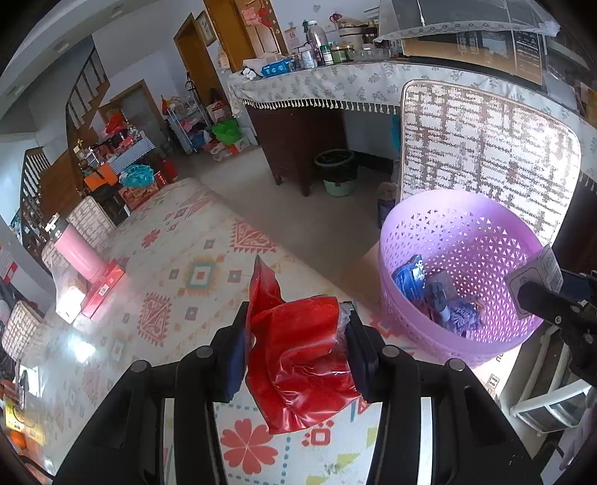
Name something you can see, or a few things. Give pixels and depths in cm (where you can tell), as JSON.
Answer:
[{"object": "counter", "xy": [335, 86], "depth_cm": 77.9}, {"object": "purple basket", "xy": [440, 231], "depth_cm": 28.7}, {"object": "crumpled red bag", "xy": [298, 354], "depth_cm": 9.1}, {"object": "pink cylinder", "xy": [76, 254]}, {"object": "table", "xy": [179, 261], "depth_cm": 32.6}]

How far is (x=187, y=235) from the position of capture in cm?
36.4

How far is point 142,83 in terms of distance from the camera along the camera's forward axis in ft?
9.405

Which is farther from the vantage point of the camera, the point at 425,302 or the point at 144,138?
the point at 144,138

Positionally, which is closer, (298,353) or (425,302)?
(298,353)

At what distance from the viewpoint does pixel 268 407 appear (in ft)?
0.282

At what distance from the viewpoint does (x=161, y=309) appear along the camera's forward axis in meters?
0.269

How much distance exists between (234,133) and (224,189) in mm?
1100

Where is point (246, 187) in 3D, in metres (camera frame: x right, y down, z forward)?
(-0.461, -0.560, 2.017)

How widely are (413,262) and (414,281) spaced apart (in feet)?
0.093

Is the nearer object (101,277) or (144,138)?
(101,277)

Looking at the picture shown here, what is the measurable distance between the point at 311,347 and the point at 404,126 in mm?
501

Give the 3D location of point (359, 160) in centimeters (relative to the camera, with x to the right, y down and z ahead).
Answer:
(49.3, -69.5, 169.0)

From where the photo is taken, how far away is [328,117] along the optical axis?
1.425 metres

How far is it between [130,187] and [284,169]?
1743 mm

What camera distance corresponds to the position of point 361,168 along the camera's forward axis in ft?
5.547

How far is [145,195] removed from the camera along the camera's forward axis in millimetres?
2098

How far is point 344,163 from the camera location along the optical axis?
4.304ft
